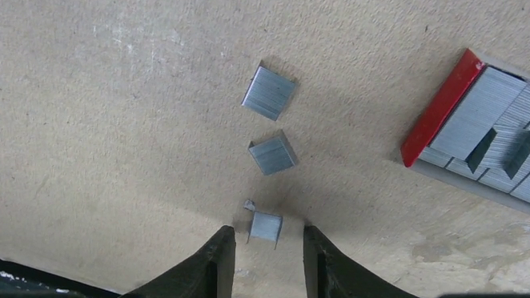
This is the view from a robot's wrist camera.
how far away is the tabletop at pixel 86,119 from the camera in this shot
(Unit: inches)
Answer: 5.2 inches.
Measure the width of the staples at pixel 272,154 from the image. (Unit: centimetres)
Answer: 1.4 centimetres.
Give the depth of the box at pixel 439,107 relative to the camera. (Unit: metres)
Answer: 0.103 metres.
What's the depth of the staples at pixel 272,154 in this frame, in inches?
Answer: 4.8 inches.
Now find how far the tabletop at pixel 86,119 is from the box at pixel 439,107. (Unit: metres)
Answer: 0.124 metres.
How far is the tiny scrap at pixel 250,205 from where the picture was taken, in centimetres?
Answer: 14.7 centimetres.
